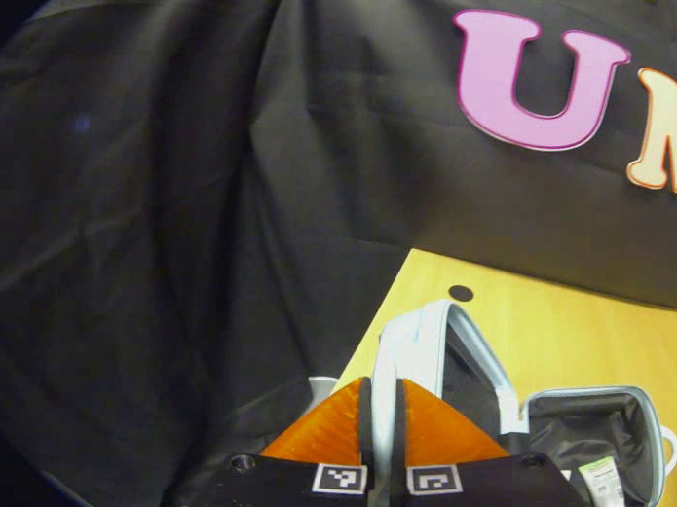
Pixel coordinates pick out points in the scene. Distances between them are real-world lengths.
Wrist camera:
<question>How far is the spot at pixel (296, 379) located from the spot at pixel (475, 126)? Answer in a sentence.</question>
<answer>Measured point to point, the spot at pixel (296, 379) and the spot at pixel (475, 126) are 0.966 metres apart.</answer>
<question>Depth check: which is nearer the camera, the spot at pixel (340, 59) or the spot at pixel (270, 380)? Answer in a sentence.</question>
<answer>Checking the spot at pixel (340, 59) against the spot at pixel (270, 380), the one with less depth is the spot at pixel (340, 59).</answer>
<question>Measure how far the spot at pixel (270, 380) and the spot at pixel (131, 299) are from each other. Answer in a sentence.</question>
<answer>The estimated distance from the spot at pixel (131, 299) to the spot at pixel (270, 380) is 0.574 metres.</answer>
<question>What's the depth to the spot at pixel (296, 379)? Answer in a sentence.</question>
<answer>Seen from the camera, the spot at pixel (296, 379) lies at a depth of 0.963 metres.</answer>
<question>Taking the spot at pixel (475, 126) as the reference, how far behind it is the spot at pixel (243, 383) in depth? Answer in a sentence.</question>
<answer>The spot at pixel (243, 383) is more remote from the camera than the spot at pixel (475, 126) by 0.302 metres.</answer>
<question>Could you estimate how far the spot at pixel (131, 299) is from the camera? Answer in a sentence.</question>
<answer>The spot at pixel (131, 299) is at a depth of 0.438 metres.</answer>
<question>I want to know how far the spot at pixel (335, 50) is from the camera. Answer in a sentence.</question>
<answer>The camera is separated from the spot at pixel (335, 50) by 0.503 metres.</answer>
